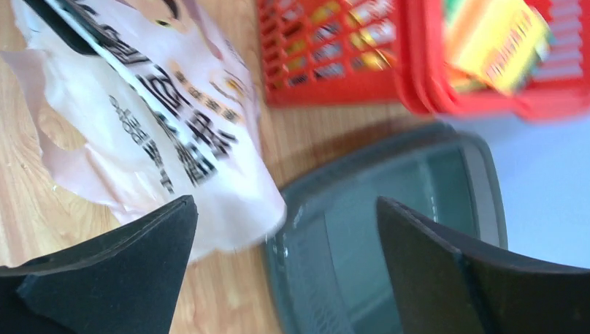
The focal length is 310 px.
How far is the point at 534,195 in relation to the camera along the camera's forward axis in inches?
18.52

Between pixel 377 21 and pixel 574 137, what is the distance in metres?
0.398

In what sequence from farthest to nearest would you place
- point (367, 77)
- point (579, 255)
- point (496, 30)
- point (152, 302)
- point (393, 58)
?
point (579, 255) > point (496, 30) > point (367, 77) > point (393, 58) > point (152, 302)

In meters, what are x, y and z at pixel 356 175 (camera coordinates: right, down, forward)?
(0.067, 0.009, 0.341)

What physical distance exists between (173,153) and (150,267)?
0.275ft

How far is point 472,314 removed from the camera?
73 mm

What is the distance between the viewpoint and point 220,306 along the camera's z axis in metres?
0.348

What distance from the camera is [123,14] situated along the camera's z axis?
6.60 inches

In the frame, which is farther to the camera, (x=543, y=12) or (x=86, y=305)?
(x=543, y=12)

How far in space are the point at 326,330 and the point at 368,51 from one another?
284 millimetres

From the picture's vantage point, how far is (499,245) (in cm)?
45.3

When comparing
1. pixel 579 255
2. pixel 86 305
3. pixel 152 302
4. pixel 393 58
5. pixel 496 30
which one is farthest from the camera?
pixel 579 255

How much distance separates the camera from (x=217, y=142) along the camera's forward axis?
0.167 m

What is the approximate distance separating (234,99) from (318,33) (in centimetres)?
9.3

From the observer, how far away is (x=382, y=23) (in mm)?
181

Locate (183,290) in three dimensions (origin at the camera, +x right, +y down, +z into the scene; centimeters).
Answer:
(-11.7, 13.0, 32.6)

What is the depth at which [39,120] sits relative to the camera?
0.258 m

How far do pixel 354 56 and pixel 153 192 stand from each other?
157 mm

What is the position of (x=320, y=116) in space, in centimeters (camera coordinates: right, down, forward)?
(3.3, -6.7, 41.7)

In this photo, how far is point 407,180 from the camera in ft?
1.667

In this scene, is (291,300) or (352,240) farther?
(352,240)

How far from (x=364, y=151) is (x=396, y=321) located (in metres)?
0.248

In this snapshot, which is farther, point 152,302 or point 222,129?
point 222,129
